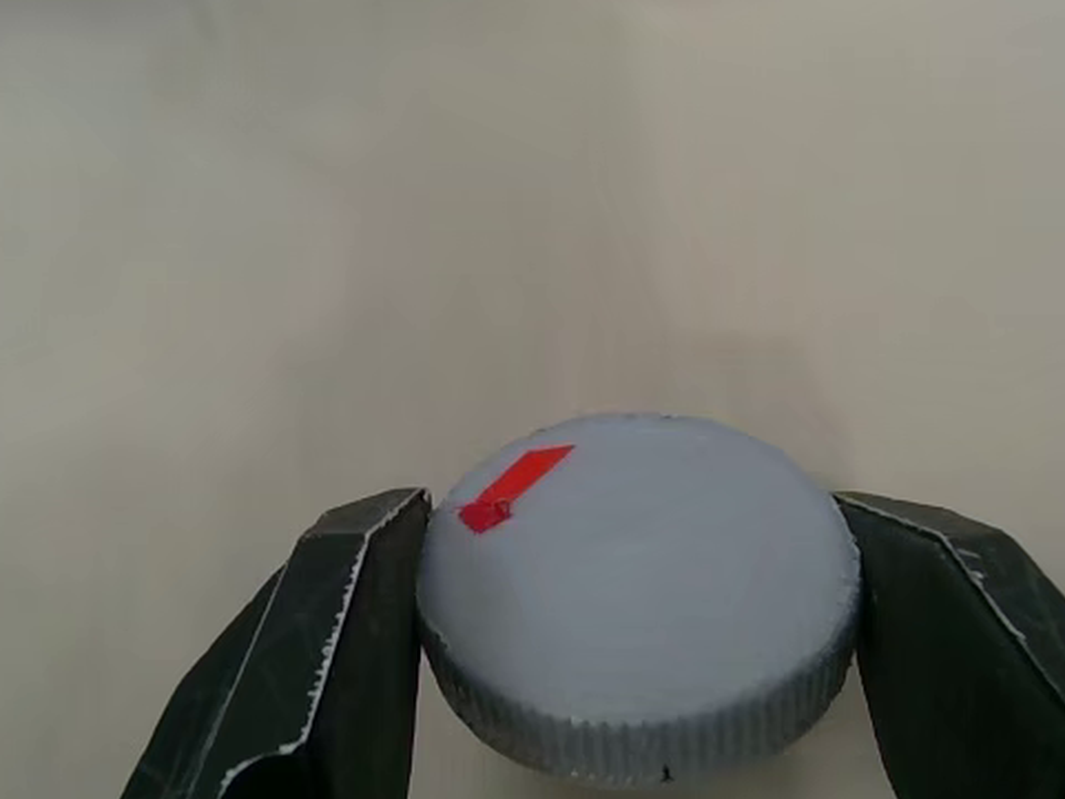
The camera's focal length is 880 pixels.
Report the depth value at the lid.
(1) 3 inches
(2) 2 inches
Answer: 1
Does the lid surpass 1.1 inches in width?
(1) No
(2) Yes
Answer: 2
